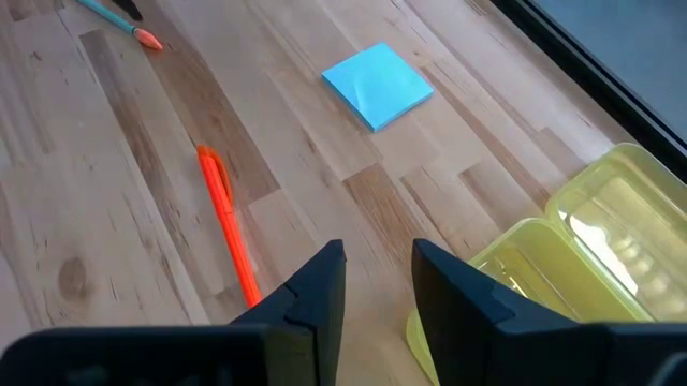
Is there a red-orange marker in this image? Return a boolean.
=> True
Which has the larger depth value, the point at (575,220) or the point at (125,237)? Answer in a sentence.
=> The point at (575,220) sits farther back.
